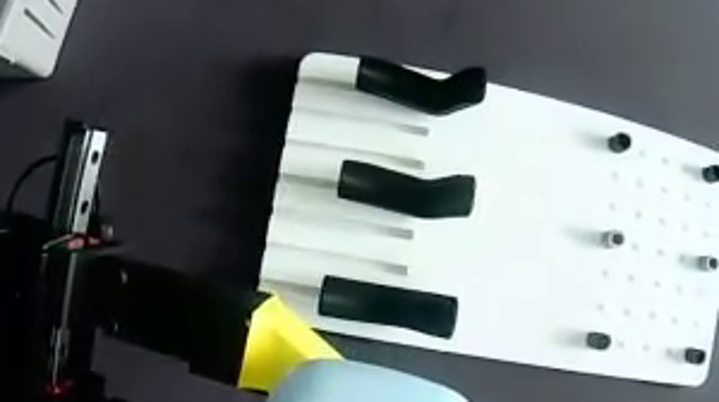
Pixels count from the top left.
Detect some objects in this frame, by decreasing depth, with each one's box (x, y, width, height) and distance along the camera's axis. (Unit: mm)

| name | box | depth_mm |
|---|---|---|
| black plastic handle | [355, 57, 134, 60] | 255 |
| black plastic handle | [319, 275, 139, 62] | 252 |
| black plastic handle | [338, 160, 139, 60] | 252 |

